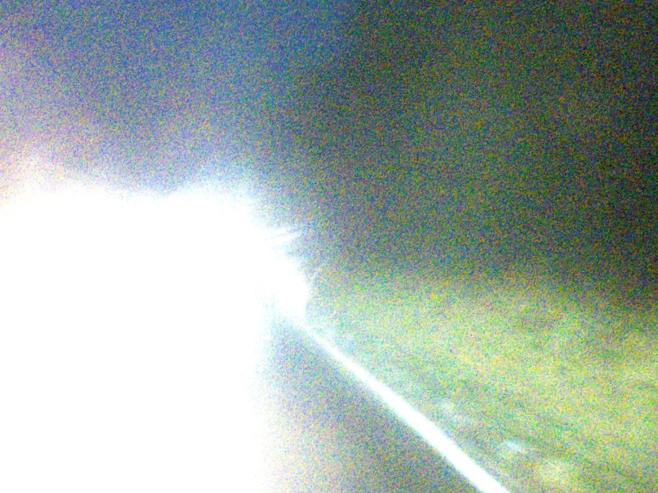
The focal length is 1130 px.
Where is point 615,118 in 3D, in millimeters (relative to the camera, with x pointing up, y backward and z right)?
(2233, -20832, 5224)

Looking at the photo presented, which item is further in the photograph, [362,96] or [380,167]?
[362,96]

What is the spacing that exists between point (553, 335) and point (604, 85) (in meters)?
6.48

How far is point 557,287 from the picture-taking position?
18.7m

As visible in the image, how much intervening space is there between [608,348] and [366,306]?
62.8 feet

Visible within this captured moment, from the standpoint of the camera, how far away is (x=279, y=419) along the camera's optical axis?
10.9m

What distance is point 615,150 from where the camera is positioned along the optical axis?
69.3 feet

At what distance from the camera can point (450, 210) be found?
34.7 m

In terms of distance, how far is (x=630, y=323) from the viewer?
1456 cm

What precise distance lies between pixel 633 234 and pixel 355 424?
8.70 m

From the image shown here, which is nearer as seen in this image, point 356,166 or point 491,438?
point 491,438

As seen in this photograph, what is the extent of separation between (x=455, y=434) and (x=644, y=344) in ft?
11.3

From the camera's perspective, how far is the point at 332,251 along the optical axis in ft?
194

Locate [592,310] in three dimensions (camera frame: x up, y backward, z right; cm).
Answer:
(-88, -1631, 376)

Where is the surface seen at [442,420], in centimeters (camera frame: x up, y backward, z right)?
(-164, -1123, 112)

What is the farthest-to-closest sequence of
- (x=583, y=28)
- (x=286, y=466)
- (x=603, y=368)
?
(x=583, y=28) → (x=603, y=368) → (x=286, y=466)

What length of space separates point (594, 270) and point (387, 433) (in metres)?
8.03

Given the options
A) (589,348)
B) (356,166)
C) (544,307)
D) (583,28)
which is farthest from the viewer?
(356,166)

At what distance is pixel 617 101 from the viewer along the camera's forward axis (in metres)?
20.3

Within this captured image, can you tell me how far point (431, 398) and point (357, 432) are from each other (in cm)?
281

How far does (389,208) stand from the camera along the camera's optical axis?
136 feet

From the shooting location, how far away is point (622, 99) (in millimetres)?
19397

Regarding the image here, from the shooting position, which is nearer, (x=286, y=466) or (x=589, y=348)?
(x=286, y=466)
